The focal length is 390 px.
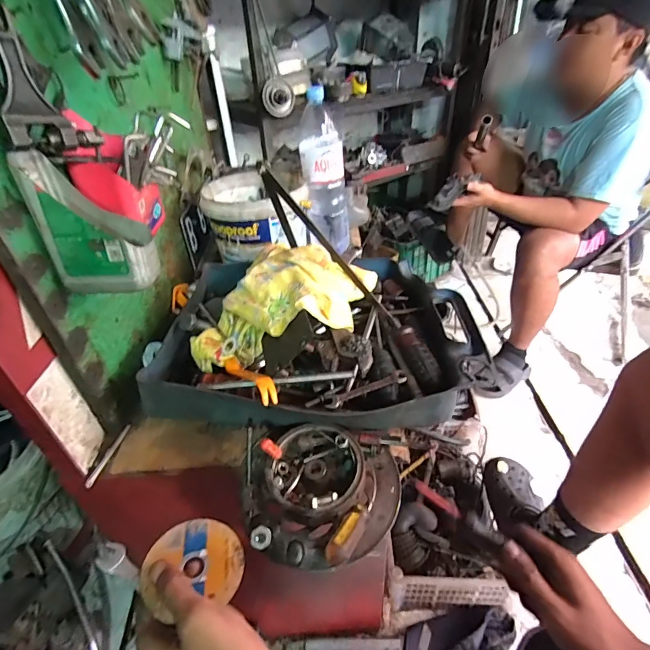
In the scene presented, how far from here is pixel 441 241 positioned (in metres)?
1.758

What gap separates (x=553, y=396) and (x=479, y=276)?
2.721 ft

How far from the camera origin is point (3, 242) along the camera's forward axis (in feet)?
1.175

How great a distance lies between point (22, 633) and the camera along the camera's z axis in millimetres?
754

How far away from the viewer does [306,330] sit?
1.574ft

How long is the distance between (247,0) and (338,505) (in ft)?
4.456

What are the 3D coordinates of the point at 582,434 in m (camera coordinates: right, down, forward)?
(0.963, 0.409, 1.466)

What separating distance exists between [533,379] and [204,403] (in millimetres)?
1529

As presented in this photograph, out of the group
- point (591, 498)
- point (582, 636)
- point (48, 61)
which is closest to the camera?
point (582, 636)

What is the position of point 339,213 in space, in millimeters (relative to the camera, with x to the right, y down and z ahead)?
(32, -250, 879)

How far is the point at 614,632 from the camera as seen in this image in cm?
33.6

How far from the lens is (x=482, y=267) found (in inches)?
89.70

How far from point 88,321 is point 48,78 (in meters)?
0.268

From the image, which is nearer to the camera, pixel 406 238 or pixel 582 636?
pixel 582 636

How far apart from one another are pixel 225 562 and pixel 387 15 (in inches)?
87.89

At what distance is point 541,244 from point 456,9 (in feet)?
4.526

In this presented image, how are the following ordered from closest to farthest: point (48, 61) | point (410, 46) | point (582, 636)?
point (582, 636), point (48, 61), point (410, 46)

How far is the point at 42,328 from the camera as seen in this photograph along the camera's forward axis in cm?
41.4

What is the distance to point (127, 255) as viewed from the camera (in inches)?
15.80

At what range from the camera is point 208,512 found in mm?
534

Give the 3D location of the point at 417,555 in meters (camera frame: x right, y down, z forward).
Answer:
(0.196, 0.491, 0.835)

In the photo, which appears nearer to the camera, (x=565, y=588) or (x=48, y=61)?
(x=565, y=588)

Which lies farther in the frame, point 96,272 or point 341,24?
point 341,24
